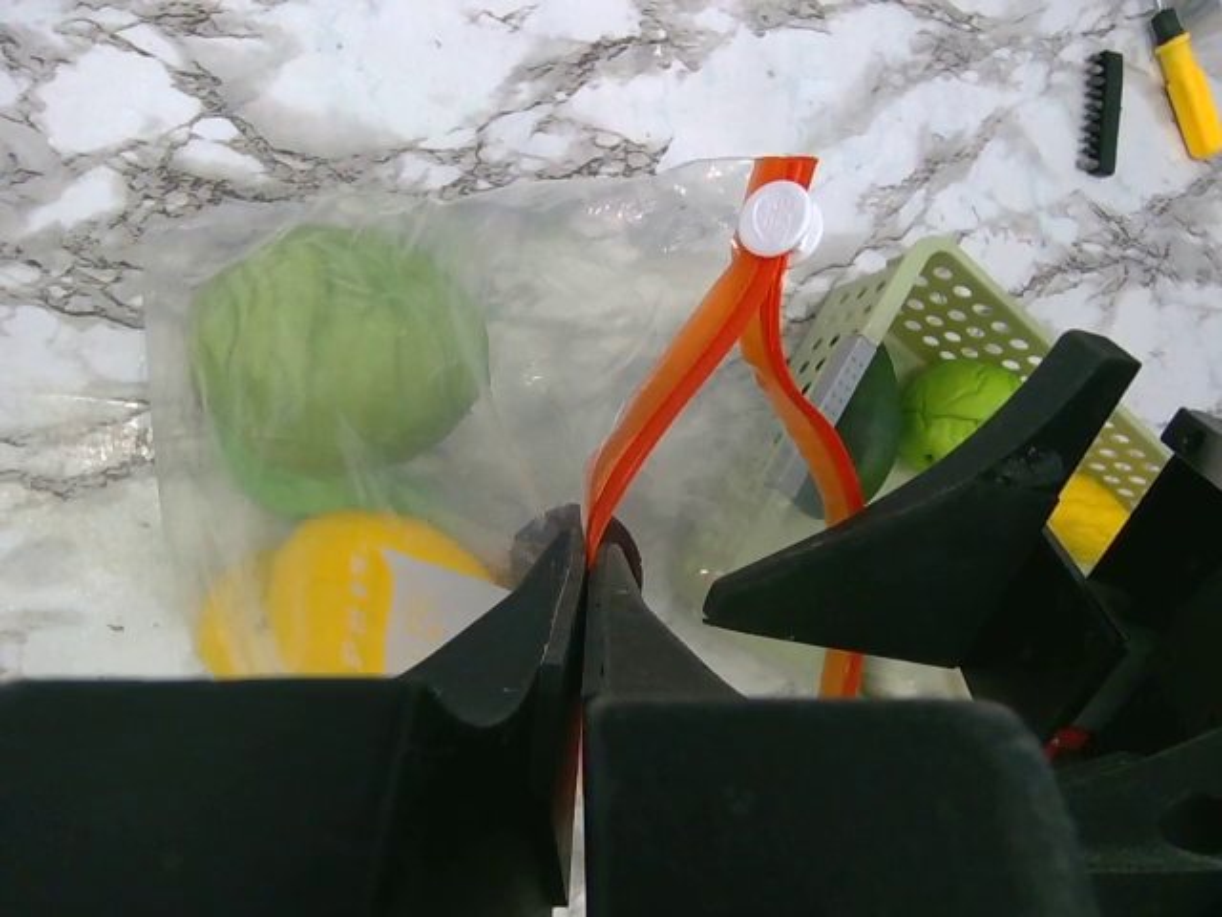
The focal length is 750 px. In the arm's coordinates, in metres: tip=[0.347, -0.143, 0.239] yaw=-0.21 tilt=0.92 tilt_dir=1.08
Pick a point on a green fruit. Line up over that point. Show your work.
Green fruit: pixel (337, 352)
Where the gripper would land: (449, 508)
Error right in the image ≈ -0.048 m
Error up in the image ≈ 0.064 m
Image right, in the arm's axes = (cos(yaw), sin(yaw)) = (cos(-0.21), sin(-0.21)) = (0.978, -0.208)
Image up, in the arm's axes = (-sin(yaw), cos(yaw)) = (0.208, 0.978)
Move = error right * image right + error up * image up = -0.048 * (0.978, -0.208) + 0.064 * (0.208, 0.978) = (-0.034, 0.073) m
Target = tip + move = (0.347, -0.143) + (-0.034, 0.073) = (0.313, -0.070) m
Distance to move = sqrt((-0.034)^2 + 0.073^2) = 0.081 m
Already lined up (within 0.02 m)? 0.081 >= 0.02, so no
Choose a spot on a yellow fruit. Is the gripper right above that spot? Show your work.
Yellow fruit: pixel (1089, 516)
Where the gripper would land: (449, 508)
Error right in the image ≈ 0.360 m
Error up in the image ≈ -0.011 m
Image right, in the arm's axes = (cos(yaw), sin(yaw)) = (cos(-0.21), sin(-0.21)) = (0.978, -0.208)
Image up, in the arm's axes = (-sin(yaw), cos(yaw)) = (0.208, 0.978)
Move = error right * image right + error up * image up = 0.360 * (0.978, -0.208) + (-0.011) * (0.208, 0.978) = (0.350, -0.086) m
Target = tip + move = (0.347, -0.143) + (0.350, -0.086) = (0.697, -0.229) m
Distance to move = sqrt(0.350^2 + (-0.086)^2) = 0.360 m
Lined up (within 0.02 m)? 0.360 >= 0.02, so no
